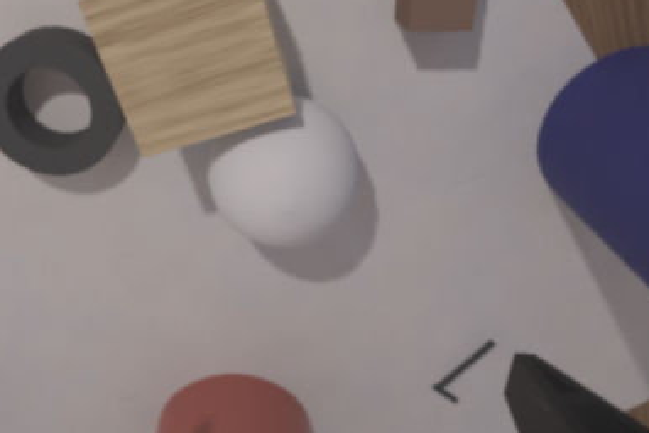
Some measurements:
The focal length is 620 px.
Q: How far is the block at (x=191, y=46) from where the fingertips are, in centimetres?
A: Around 10 centimetres to the block at (x=191, y=46).
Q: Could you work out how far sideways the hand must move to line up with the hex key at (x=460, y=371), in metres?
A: Around 0.11 metres right.
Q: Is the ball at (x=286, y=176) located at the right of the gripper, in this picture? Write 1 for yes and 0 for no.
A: 1
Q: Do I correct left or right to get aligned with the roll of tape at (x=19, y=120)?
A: Left, no doubt.
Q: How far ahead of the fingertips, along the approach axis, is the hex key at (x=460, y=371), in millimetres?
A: Something like 135 millimetres.
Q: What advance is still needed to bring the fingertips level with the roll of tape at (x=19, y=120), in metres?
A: Estimated 0.13 metres.
